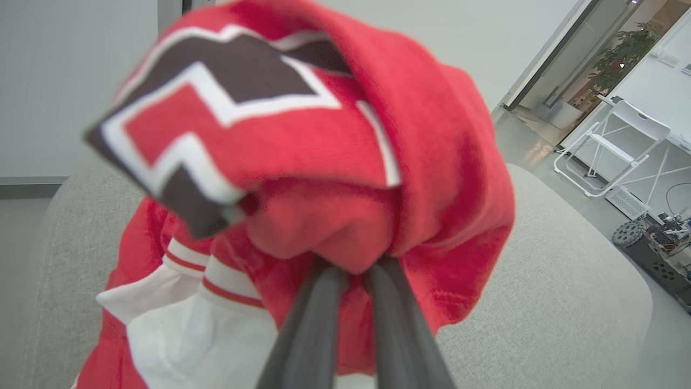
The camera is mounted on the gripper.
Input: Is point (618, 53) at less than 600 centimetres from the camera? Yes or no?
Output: yes
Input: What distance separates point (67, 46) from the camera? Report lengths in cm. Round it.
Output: about 37 centimetres
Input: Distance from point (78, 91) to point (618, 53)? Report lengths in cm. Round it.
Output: about 464 centimetres
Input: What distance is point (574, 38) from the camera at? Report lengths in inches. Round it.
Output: about 114 inches
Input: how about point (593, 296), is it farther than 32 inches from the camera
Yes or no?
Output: no
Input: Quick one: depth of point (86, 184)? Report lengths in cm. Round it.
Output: about 23 centimetres
